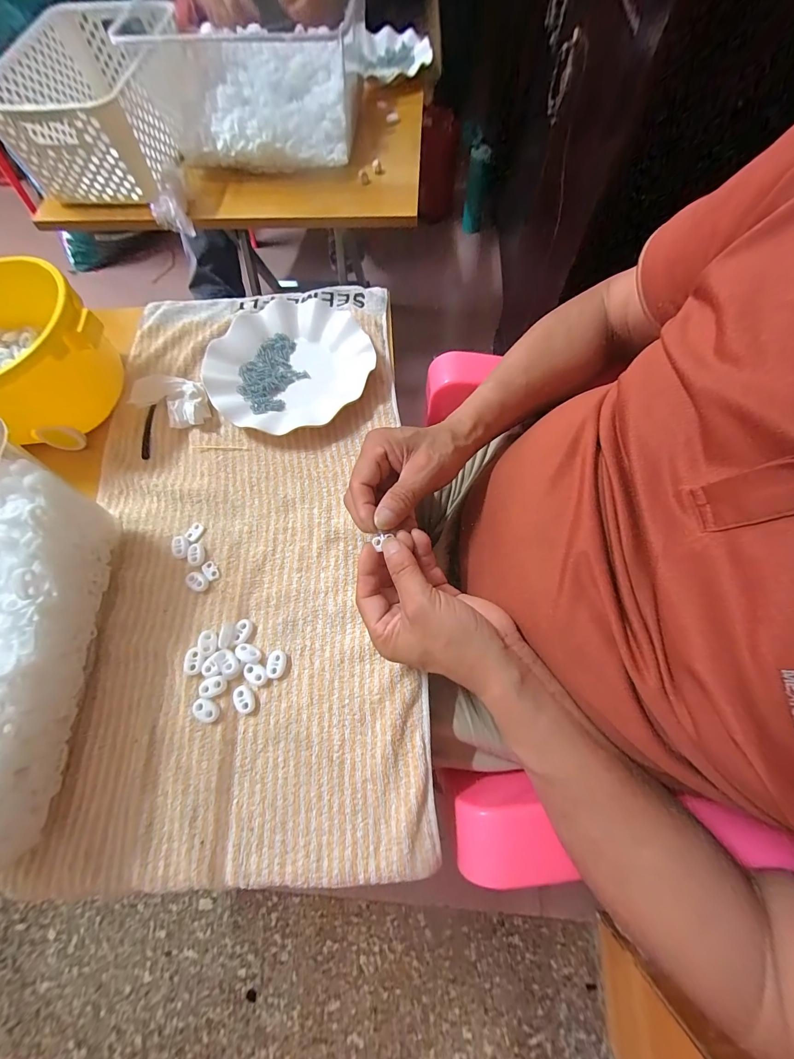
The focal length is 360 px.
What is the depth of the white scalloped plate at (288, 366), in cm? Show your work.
Edge pixels: (201, 366), (376, 366)
Actual span: about 20.2 cm
Span in pixels = 376 - 201 = 175 px
Depth = focal length * actual span / span in pixels = 360 * 20.2 / 175 = 41.6 cm
